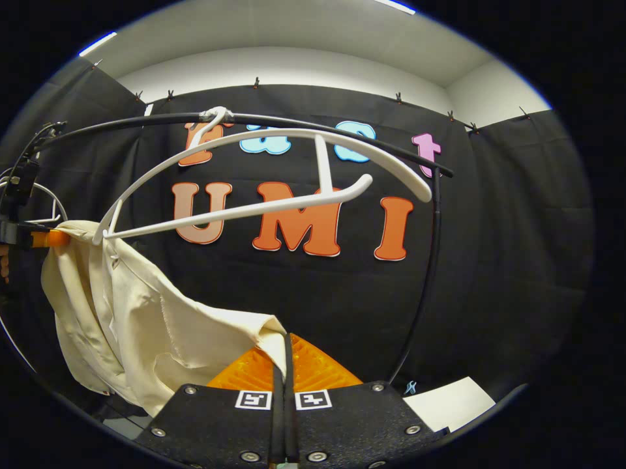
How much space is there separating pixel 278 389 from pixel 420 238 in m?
1.018

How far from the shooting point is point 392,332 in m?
0.870

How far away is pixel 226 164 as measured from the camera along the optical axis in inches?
34.55

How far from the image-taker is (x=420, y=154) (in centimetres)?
93.7

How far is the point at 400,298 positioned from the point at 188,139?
1422 millimetres

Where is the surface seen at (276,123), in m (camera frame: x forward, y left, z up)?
(0.264, 0.047, 0.187)

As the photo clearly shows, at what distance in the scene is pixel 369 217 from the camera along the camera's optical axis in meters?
0.899

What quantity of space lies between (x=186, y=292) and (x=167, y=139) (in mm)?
973

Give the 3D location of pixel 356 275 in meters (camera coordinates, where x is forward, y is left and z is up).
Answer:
(0.871, -0.190, -0.196)

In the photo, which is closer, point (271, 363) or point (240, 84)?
point (271, 363)

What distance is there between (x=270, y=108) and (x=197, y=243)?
87.0 cm

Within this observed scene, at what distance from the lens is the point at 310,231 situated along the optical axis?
2.854 feet

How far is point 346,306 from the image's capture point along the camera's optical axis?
854 mm

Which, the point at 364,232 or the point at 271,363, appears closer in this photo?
the point at 271,363

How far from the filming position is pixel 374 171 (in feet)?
3.005

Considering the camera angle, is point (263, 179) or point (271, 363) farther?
point (263, 179)

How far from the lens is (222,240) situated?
32.85 inches

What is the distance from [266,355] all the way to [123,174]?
1256 mm

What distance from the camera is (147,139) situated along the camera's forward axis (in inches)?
32.60

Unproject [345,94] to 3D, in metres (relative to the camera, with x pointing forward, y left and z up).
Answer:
(0.931, -0.226, 0.910)

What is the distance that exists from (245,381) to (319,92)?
4.289 ft
